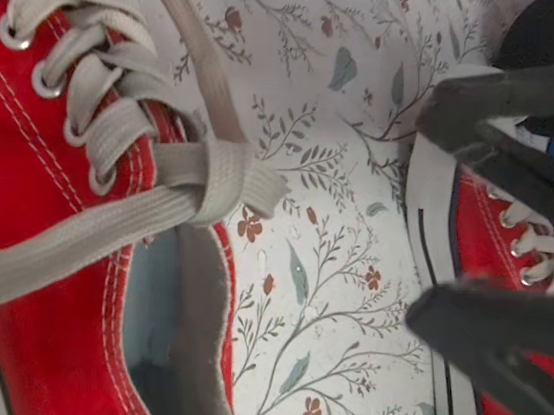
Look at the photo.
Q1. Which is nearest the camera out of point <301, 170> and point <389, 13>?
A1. point <301, 170>

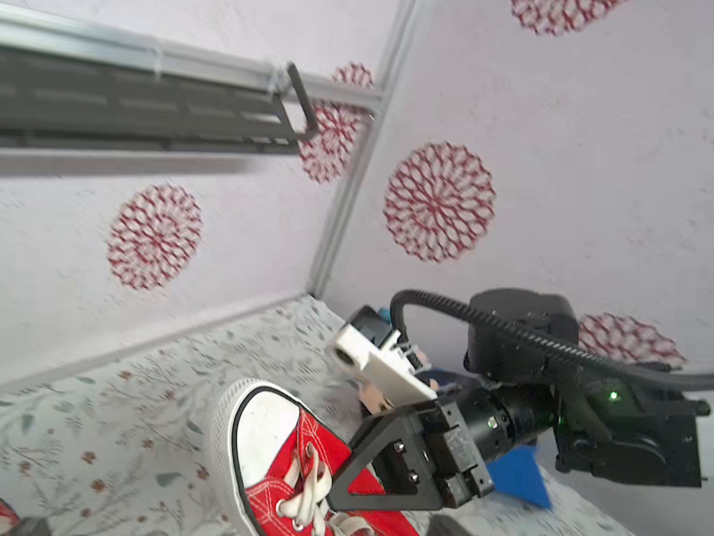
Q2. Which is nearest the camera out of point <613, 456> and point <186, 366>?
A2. point <613, 456>

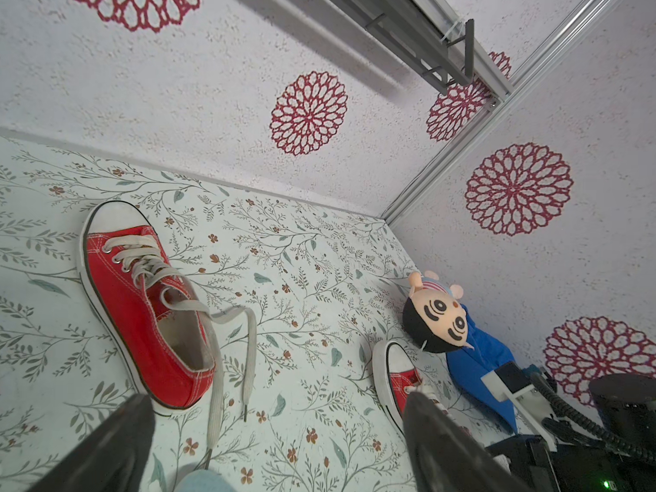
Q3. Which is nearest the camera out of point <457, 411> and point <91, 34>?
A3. point <91, 34>

